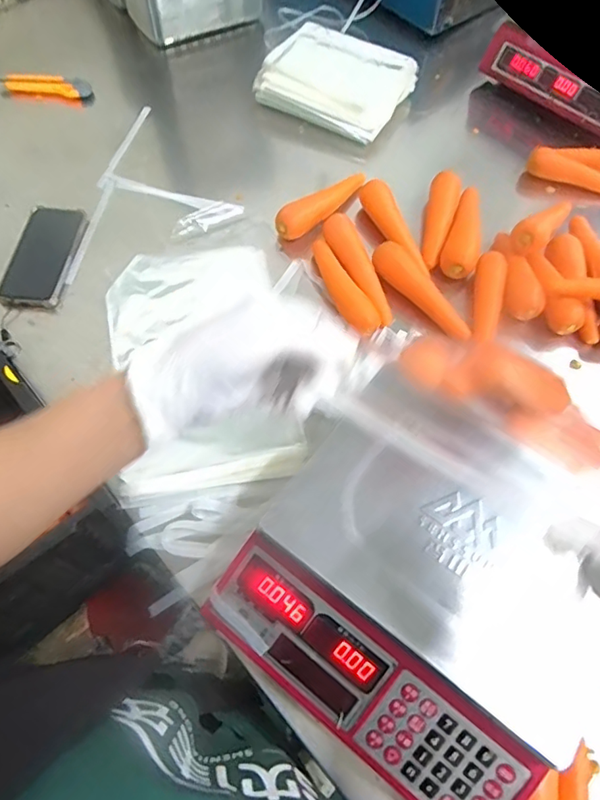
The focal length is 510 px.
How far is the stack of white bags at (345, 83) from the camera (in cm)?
86.0
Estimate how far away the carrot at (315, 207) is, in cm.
74.7
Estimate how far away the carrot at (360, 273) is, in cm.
68.4
